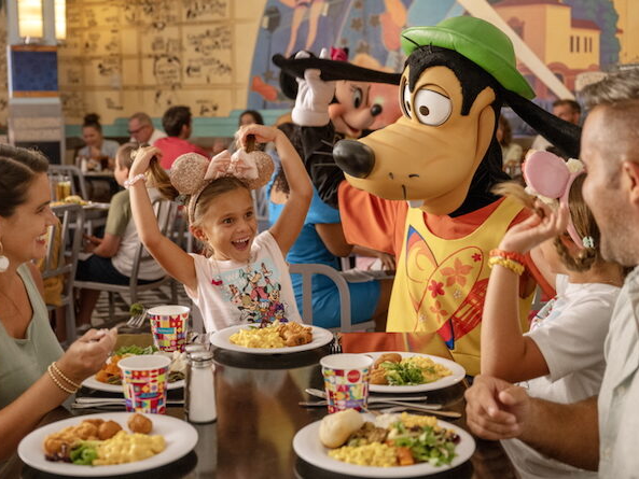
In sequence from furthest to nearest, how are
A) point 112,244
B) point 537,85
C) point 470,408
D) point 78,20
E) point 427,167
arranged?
1. point 78,20
2. point 537,85
3. point 112,244
4. point 427,167
5. point 470,408

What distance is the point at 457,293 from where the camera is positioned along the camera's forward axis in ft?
7.72

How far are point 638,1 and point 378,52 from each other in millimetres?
2360

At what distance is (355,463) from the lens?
131cm

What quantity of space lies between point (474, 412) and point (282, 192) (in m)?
2.28

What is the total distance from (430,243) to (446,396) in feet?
2.59

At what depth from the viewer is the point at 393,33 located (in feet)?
28.0

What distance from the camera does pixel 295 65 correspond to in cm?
277

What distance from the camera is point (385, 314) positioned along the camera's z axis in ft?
12.1

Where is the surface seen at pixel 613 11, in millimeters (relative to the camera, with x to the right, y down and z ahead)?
(2603, -2024, 7895)

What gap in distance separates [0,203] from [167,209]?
3241 millimetres

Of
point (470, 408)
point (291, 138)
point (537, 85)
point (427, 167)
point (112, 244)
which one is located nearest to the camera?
point (470, 408)

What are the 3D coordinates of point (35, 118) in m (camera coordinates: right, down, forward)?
(-2.83, -1.20, 8.61)

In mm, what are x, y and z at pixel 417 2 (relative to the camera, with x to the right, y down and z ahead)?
(935, -2265, 8432)

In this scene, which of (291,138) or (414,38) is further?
(291,138)

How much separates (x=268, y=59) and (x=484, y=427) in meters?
8.01

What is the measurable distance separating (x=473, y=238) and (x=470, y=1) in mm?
6340

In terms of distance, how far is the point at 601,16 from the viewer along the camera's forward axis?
313 inches

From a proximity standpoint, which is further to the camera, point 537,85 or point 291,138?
point 537,85

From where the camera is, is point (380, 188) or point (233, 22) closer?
point (380, 188)

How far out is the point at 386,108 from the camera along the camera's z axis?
12.4ft

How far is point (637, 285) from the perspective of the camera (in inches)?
56.7

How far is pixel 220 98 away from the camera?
9.47 m
